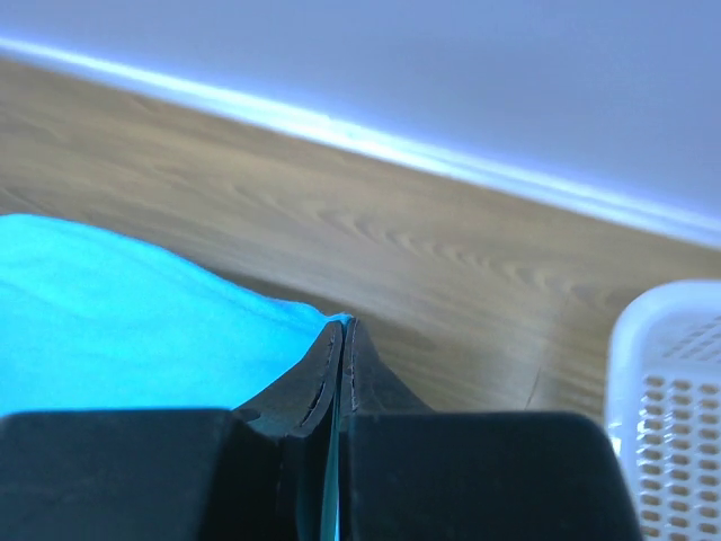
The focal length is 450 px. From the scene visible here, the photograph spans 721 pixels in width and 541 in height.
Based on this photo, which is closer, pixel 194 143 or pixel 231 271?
pixel 231 271

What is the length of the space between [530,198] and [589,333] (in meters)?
0.111

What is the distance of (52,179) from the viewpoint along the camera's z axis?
479 millimetres

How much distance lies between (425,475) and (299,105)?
1.413ft

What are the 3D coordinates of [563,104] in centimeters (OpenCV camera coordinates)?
(12.5, -10.5, 27.4)

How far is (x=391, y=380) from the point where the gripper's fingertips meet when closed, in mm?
58

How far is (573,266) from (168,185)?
0.376 m

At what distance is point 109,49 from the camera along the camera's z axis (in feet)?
1.559

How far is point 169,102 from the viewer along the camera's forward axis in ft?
1.510

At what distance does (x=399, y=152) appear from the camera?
15.21 inches

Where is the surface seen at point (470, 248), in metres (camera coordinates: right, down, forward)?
(0.085, -0.020, 0.354)

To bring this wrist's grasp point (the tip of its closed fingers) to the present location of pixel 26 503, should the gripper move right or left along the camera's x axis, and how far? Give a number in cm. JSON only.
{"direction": "left", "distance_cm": 1.8}

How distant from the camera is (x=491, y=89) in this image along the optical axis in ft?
0.946

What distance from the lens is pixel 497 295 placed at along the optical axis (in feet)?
1.121

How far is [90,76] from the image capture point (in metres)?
0.497

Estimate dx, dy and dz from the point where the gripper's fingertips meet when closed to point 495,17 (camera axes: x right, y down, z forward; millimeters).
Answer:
(74, -153, 81)

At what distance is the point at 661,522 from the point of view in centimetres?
27.8

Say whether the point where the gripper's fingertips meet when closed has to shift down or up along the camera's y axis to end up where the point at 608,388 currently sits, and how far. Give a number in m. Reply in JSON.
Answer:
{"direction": "down", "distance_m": 0.038}

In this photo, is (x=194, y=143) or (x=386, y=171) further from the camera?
(x=194, y=143)

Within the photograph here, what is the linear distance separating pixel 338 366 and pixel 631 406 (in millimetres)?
186

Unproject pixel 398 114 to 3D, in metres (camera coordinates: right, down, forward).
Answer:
(0.029, -0.132, 0.368)

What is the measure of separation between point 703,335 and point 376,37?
25.7 cm

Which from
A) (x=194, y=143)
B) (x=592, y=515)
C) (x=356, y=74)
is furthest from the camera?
(x=194, y=143)

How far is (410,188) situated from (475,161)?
0.058 meters

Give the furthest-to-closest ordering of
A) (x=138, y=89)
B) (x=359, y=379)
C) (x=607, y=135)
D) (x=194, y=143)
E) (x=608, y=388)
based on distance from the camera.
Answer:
1. (x=138, y=89)
2. (x=194, y=143)
3. (x=607, y=135)
4. (x=608, y=388)
5. (x=359, y=379)

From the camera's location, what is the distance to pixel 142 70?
1.574 feet

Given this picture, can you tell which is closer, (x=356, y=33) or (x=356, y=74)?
(x=356, y=33)
